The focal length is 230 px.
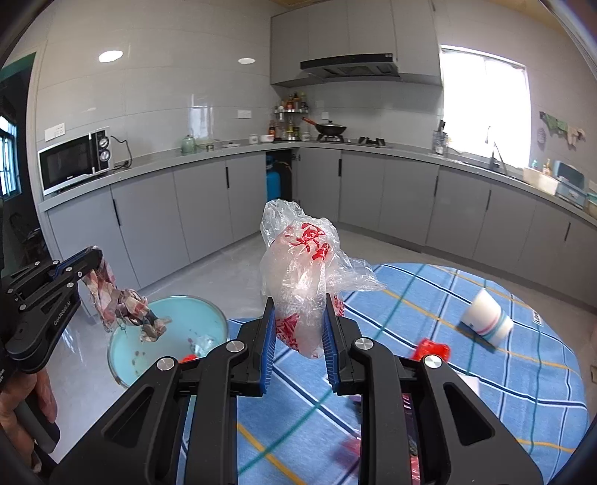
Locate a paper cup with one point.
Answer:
[487, 323]

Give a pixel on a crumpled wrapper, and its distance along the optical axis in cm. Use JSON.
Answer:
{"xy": [123, 306], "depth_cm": 18.9}

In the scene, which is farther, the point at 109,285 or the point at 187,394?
the point at 109,285

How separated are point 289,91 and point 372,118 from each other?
1098 millimetres

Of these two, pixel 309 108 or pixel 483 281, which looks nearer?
pixel 483 281

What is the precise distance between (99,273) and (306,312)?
0.22 m

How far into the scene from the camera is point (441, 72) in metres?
1.17

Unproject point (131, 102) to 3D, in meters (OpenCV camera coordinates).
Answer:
(-1.220, -1.061, 1.140)

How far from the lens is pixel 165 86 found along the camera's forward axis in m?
1.30

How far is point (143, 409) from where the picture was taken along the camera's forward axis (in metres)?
0.05

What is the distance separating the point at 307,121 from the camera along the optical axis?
1.82m

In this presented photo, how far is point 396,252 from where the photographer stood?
1.74 metres

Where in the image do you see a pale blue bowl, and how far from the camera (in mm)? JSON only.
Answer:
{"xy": [127, 369], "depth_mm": 278}

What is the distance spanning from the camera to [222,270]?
60.24 inches

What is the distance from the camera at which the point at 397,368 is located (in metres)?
0.07

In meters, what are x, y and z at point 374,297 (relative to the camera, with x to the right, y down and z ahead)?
(0.135, 0.090, 0.371)

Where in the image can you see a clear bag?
[299, 276]

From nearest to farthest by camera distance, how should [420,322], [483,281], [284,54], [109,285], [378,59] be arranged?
1. [109,285]
2. [420,322]
3. [483,281]
4. [378,59]
5. [284,54]

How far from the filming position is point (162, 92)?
4.279 feet

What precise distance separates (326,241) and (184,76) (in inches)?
83.22

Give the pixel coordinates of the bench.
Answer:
(522, 392)

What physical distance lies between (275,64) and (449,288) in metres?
2.68
